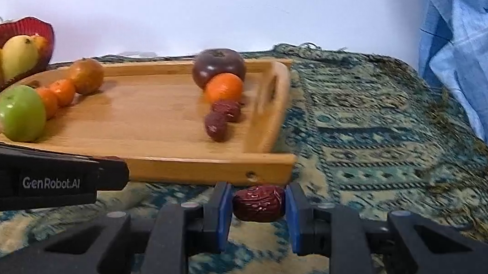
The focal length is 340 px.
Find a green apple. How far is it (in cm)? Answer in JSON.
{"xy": [19, 115], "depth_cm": 27.7}
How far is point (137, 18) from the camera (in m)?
0.706
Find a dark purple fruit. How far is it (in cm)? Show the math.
Pixel: (213, 61)
Edge pixels: (192, 72), (244, 60)
Size in the image = √((244 − 192)² + (72 − 60)²) = 53 px
Physical size ≈ 6.2 cm
Distance from the camera = focal length × physical size / size in the image = 340 × 6.2 / 53 = 39.8 cm
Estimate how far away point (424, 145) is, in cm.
29.7
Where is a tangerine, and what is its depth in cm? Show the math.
Pixel: (225, 86)
Edge pixels: (204, 87), (243, 87)
Size in the image = 243 − 204 = 39 px
Physical size ≈ 4.1 cm
Distance from the camera = focal length × physical size / size in the image = 340 × 4.1 / 39 = 35.7 cm
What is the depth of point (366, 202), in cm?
23.0
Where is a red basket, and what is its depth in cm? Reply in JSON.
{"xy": [27, 26], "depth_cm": 60.5}
